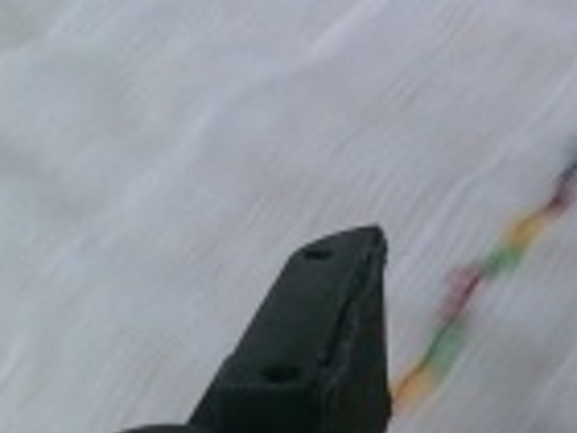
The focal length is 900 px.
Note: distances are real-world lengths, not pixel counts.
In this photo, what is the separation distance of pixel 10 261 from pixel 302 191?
2.06 inches

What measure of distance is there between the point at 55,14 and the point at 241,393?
0.149 metres

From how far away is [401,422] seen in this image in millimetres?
142

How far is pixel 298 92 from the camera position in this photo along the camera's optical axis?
0.587 ft

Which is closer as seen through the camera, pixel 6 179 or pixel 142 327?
pixel 142 327

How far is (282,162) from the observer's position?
17.1cm

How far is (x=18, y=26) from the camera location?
20.3 cm

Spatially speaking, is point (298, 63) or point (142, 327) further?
point (298, 63)

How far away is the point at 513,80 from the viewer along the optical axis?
0.559 feet

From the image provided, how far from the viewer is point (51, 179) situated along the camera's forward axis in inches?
7.06

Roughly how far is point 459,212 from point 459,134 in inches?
0.67

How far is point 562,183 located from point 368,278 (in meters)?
0.077

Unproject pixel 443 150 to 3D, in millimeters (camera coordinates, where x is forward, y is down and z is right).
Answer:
(166, -12, 29)

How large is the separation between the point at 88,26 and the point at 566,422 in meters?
0.126

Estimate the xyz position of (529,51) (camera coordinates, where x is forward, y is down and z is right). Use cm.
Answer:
(17.3, -3.3, 4.8)

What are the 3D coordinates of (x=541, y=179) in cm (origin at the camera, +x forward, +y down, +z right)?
(15.8, -0.7, 4.6)

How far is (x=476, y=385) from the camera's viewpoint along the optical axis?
142 millimetres

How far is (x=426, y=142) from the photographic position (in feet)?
0.549

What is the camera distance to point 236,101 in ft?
0.593
